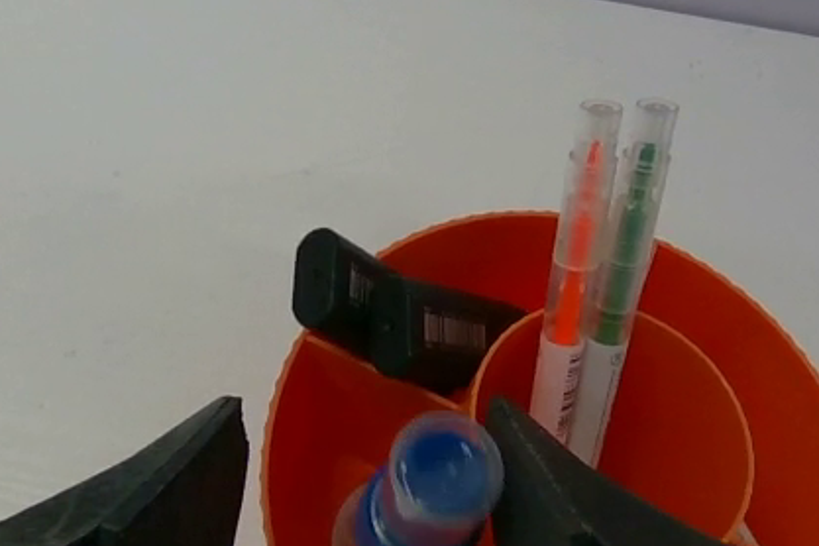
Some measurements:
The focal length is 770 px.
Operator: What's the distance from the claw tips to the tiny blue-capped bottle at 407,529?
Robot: Around 3.4 cm.
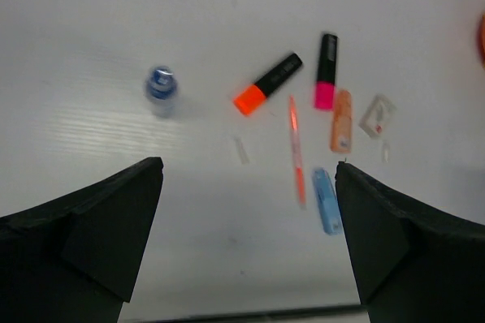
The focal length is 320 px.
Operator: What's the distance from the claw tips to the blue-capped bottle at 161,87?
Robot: Around 13.3 cm.
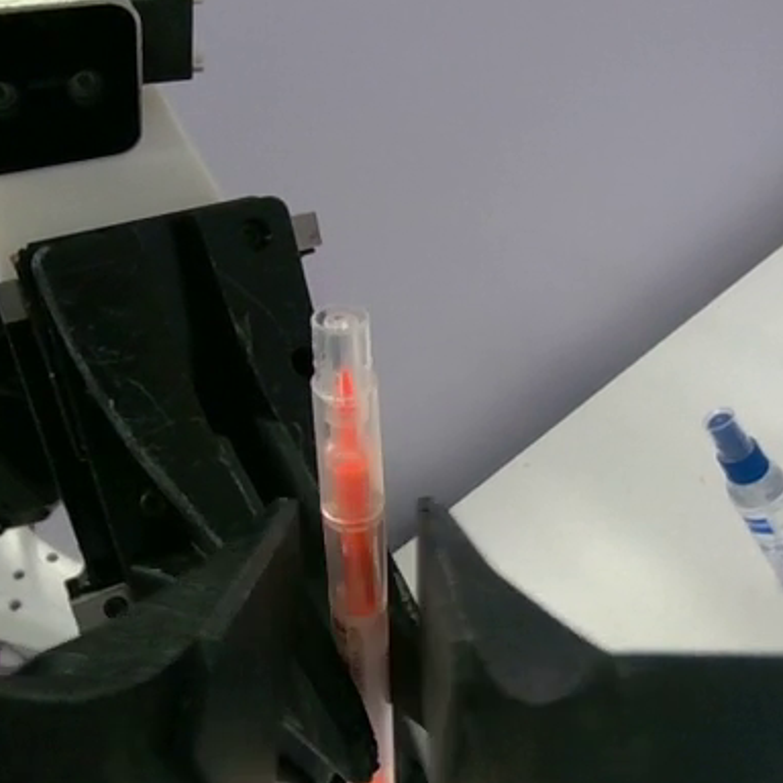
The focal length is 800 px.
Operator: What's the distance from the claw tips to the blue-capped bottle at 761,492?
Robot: Around 34.3 cm.
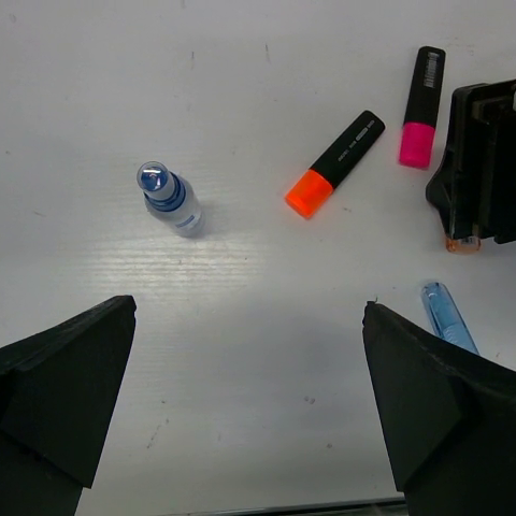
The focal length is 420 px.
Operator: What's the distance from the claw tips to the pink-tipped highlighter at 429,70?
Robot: Around 30.9 cm.
